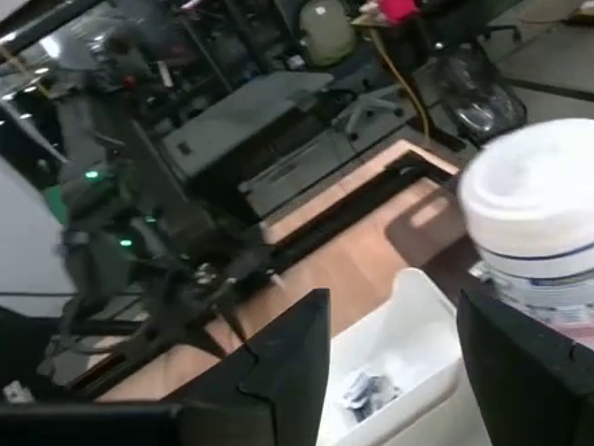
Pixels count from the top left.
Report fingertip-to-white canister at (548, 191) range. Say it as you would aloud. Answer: Seven inches.
